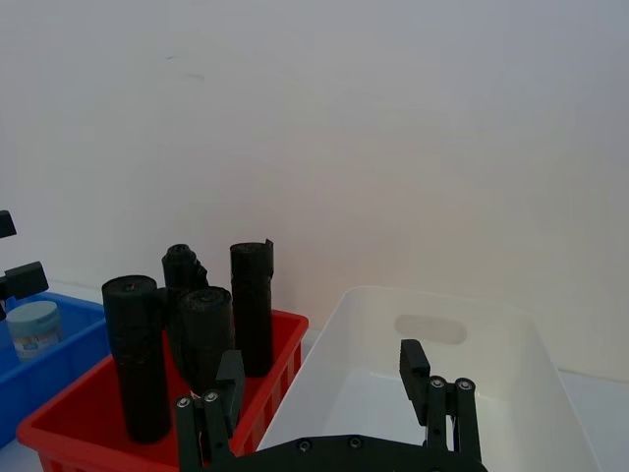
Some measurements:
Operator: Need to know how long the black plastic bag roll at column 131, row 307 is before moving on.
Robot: 17cm
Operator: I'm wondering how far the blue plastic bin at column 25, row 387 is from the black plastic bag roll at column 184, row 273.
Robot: 18cm
